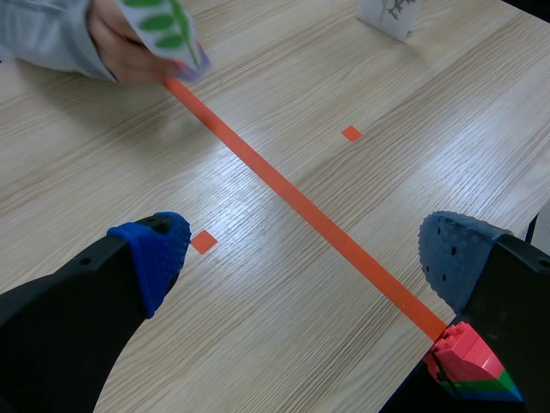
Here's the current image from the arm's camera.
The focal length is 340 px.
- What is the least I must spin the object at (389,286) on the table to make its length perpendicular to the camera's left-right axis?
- approx. 45 deg
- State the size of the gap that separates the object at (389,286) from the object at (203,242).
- approx. 8 cm
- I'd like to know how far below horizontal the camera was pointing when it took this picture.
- approx. 60 deg
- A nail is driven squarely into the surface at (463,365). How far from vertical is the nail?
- approx. 85 deg
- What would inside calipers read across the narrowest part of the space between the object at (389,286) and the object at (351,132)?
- approx. 10 cm
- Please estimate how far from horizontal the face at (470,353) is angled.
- approx. 42 deg
